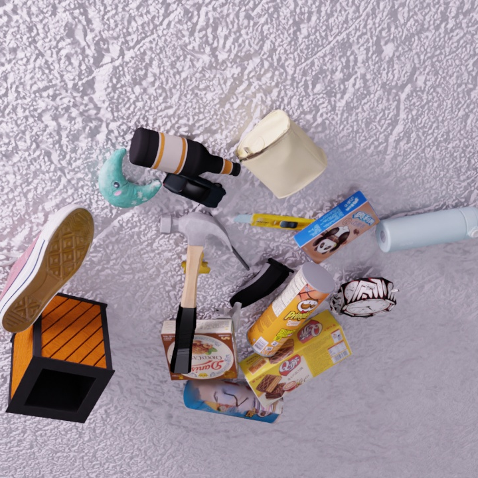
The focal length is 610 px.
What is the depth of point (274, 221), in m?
1.129
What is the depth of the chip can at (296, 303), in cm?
121.1
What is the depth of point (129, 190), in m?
0.986
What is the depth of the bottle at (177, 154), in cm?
98.4
